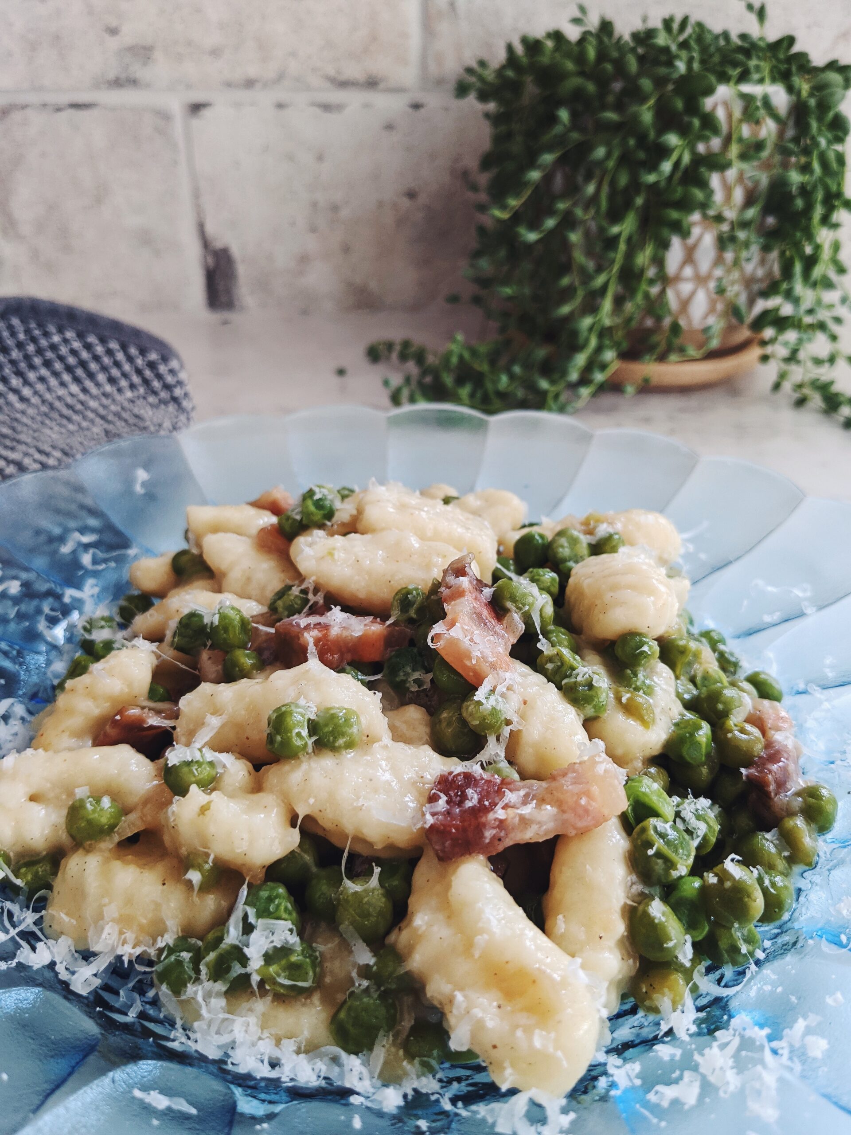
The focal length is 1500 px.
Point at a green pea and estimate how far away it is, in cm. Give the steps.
Position in the image: (434, 1046)
Edges: (406, 1035), (477, 1060)
Size in pixels = √((477 - 406)² + (1060 - 1035)²) = 75 px
Physical size ≈ 1.0 cm
Distance = focal length · physical size / size in pixels = 1500 · 1.0 / 75 = 20.0 cm
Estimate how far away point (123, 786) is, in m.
0.22
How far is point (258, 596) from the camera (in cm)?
25.1
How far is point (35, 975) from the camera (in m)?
0.21
